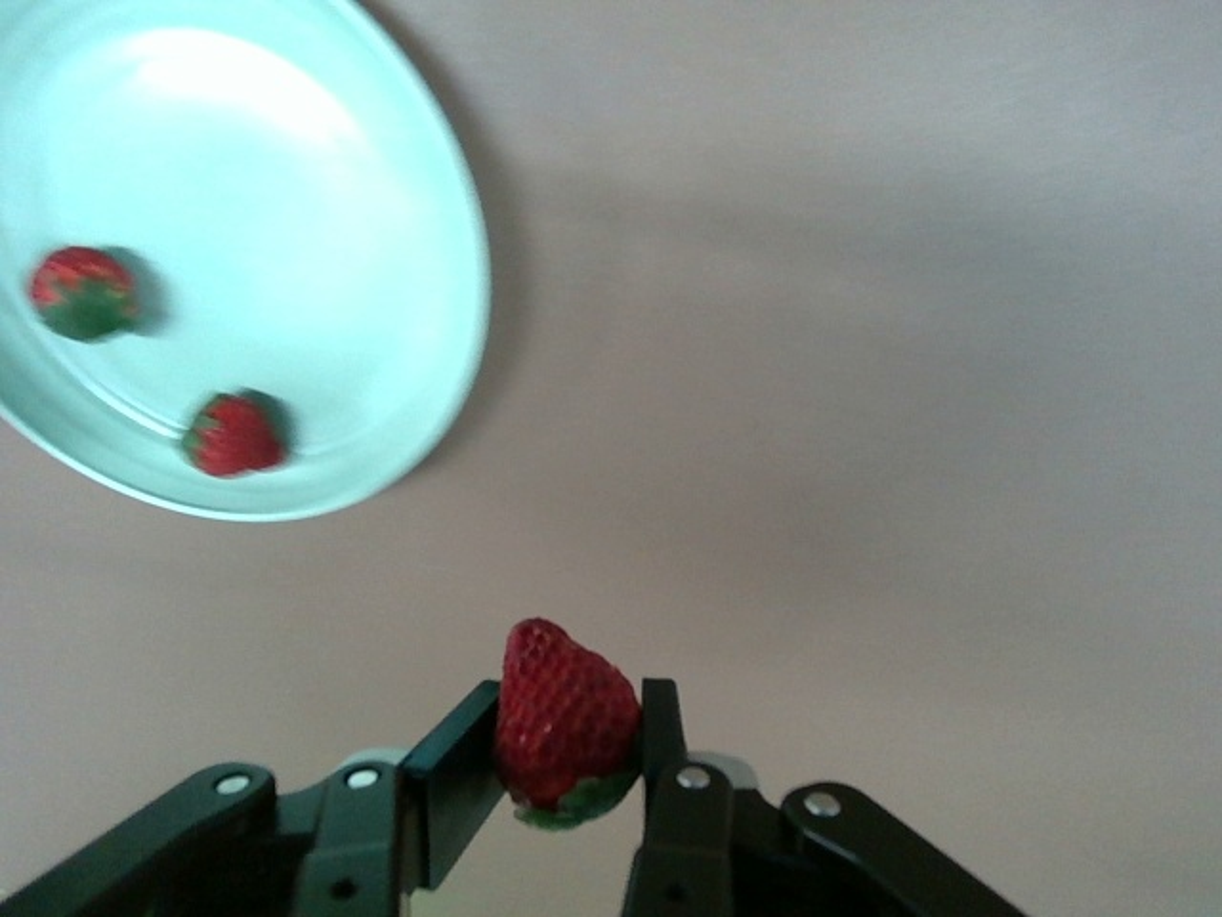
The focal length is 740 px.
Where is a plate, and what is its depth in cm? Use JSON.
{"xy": [256, 151], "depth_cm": 24.8}
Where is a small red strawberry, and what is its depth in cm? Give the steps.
Location: (231, 438)
Edges: (222, 393), (239, 471)
Size in the image = √((239 − 222)² + (471 − 393)²) = 80 px
Real size ≈ 2.9 cm
Distance from the camera = focal length × real size ÷ size in the image = 740 × 2.9 ÷ 80 = 26.8 cm
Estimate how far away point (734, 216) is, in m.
0.259
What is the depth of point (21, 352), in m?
0.270
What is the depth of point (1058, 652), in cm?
34.2
